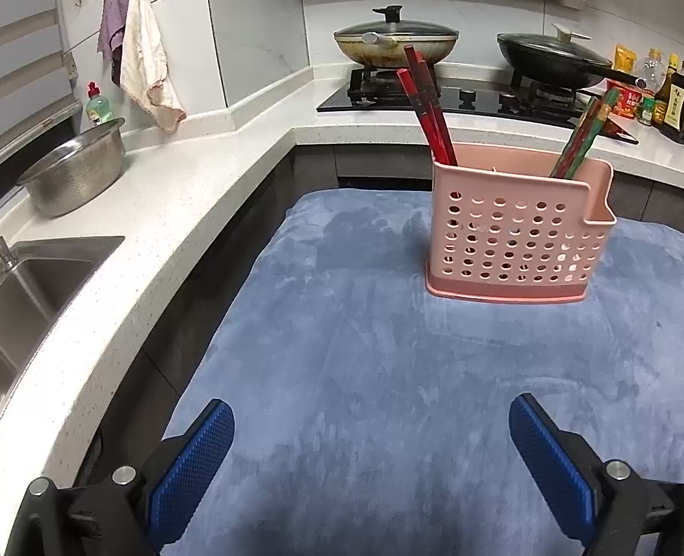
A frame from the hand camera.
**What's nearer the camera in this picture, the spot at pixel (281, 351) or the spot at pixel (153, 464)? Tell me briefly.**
The closer one is the spot at pixel (153, 464).

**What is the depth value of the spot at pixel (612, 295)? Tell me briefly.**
Its depth is about 323 millimetres.

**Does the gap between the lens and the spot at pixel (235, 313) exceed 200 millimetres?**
yes

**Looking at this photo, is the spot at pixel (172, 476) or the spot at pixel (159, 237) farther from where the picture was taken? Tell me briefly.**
Farther: the spot at pixel (159, 237)

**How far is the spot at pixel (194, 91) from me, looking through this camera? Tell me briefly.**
Estimated at 640 millimetres.

